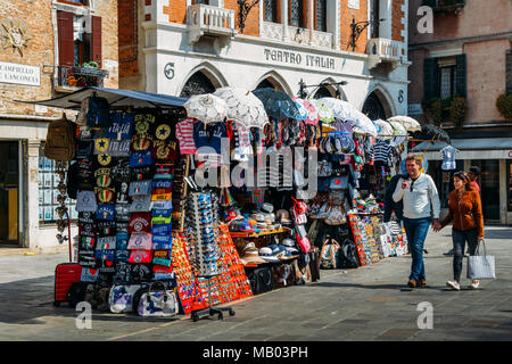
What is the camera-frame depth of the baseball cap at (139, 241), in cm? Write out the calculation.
Edge pixels: (128, 241), (152, 241)
Physical size across the line of sight ≈ 28.6 cm
Apparent size = 152 − 128 = 24 px
Focal length ≈ 770 px
Depth = focal length × physical size ÷ apparent size = 770 × 28.6 ÷ 24 = 917.6 cm
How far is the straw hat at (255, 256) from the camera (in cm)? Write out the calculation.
Edge pixels: (240, 257), (267, 262)
Physical size across the line of sight ≈ 36.6 cm
Apparent size = √((267 − 240)² + (262 − 257)²) = 27 px
Depth = focal length × physical size ÷ apparent size = 770 × 36.6 ÷ 27 = 1043.8 cm
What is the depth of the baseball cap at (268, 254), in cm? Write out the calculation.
Edge pixels: (259, 255), (277, 255)
Physical size across the line of sight ≈ 24.4 cm
Apparent size = 277 − 259 = 18 px
Depth = focal length × physical size ÷ apparent size = 770 × 24.4 ÷ 18 = 1043.8 cm
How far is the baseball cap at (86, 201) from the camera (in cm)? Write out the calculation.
Edge pixels: (86, 190), (86, 212)
Physical size across the line of sight ≈ 27.0 cm
Apparent size = 212 − 190 = 22 px
Depth = focal length × physical size ÷ apparent size = 770 × 27.0 ÷ 22 = 945.0 cm
